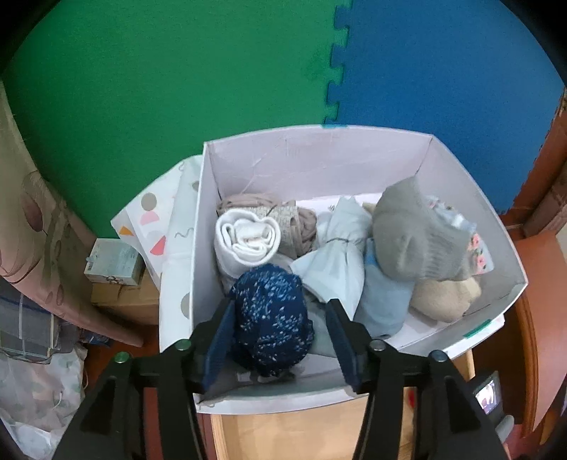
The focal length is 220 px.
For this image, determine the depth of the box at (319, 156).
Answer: ~0.238 meters.
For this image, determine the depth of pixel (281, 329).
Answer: ~0.107 meters.
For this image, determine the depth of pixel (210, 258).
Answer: ~0.161 meters.
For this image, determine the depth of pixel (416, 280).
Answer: ~0.150 meters.
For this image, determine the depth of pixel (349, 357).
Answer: ~0.074 meters.
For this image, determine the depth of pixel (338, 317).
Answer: ~0.095 meters.
